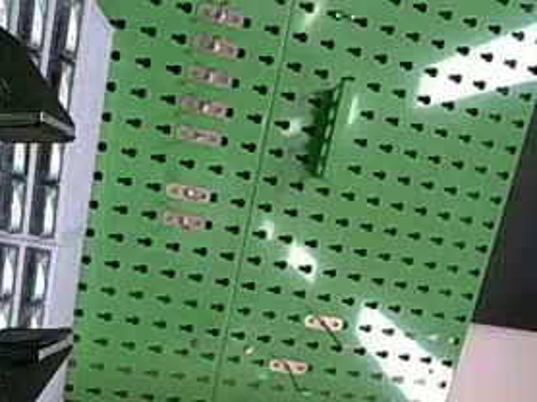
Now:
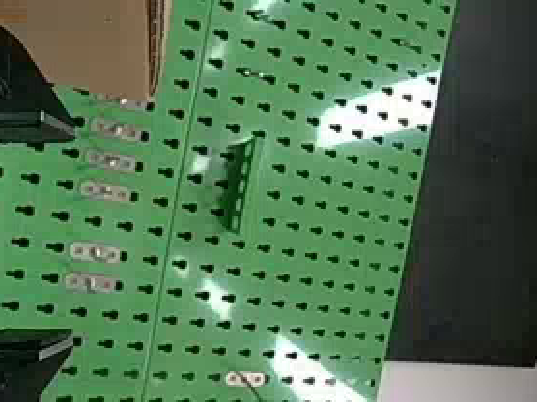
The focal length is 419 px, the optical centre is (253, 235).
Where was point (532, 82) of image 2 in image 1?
out of view
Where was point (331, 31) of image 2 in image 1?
out of view
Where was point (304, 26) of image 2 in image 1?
out of view
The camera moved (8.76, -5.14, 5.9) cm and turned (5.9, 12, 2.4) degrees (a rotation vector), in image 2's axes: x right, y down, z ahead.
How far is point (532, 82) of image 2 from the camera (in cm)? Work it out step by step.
In image 1: out of view, so can't triangulate
Depth by eye ≈ 130.0 cm
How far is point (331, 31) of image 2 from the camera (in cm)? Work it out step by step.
In image 1: out of view, so can't triangulate
Depth by eye ≈ 76.2 cm
